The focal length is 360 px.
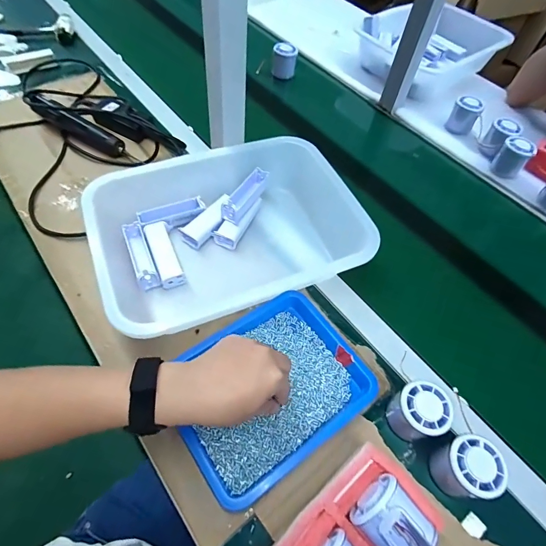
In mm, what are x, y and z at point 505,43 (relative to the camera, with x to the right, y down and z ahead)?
(558, -550, 850)

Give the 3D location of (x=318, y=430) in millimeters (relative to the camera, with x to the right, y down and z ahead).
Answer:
(52, 178, 402)

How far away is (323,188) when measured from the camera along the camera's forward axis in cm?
54.1

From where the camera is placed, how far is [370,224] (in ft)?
1.582

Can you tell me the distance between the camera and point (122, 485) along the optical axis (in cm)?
51.6

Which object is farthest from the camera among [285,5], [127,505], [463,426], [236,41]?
[285,5]

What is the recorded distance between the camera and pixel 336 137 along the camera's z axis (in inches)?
41.91

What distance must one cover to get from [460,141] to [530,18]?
1277mm

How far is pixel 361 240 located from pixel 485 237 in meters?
0.625

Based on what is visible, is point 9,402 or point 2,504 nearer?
point 9,402

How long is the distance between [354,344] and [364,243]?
13.8 centimetres

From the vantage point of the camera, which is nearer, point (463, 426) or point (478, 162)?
point (463, 426)

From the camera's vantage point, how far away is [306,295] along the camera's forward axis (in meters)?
0.508

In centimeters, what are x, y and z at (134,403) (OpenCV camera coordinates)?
(-11.9, 11.3, 30.6)

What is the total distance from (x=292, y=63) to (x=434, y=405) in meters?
0.801

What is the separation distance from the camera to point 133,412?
306mm

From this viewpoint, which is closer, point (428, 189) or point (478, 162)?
point (478, 162)

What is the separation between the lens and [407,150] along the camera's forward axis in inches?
36.25

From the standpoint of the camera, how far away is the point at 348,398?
1.422 feet

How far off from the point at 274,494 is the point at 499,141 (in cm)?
74.1

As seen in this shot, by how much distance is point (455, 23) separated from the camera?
0.929 meters

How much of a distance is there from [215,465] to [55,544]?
0.292 m

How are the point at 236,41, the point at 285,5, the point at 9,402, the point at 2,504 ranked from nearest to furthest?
the point at 9,402
the point at 236,41
the point at 2,504
the point at 285,5
